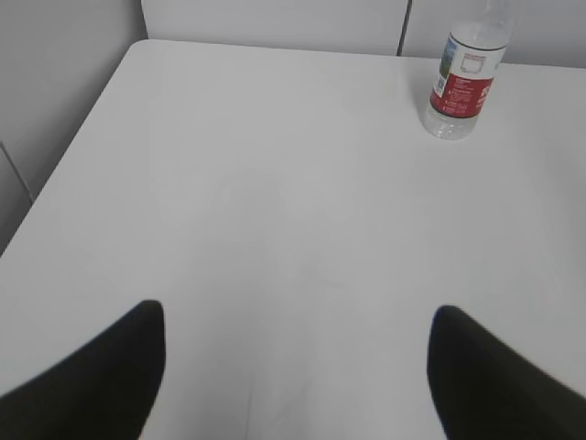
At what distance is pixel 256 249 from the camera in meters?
0.405

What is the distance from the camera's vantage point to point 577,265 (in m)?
0.398

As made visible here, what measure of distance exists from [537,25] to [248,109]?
457 millimetres

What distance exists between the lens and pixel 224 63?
635 millimetres

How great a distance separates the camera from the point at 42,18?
0.498 meters

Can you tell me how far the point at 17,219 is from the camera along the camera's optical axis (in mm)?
487

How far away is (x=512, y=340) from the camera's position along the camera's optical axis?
348 mm

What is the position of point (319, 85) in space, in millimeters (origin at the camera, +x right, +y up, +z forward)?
(35, 159, 601)

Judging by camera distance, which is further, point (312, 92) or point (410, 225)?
point (312, 92)

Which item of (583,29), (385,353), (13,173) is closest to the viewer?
(385,353)

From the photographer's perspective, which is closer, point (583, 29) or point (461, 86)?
point (461, 86)

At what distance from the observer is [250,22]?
0.705m

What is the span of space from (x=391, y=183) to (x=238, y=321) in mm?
216

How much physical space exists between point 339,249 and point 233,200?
11.9 centimetres

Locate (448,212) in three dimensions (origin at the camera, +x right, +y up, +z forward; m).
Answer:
(0.152, -0.007, 0.441)

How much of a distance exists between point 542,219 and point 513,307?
115mm

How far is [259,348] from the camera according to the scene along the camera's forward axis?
0.339 meters
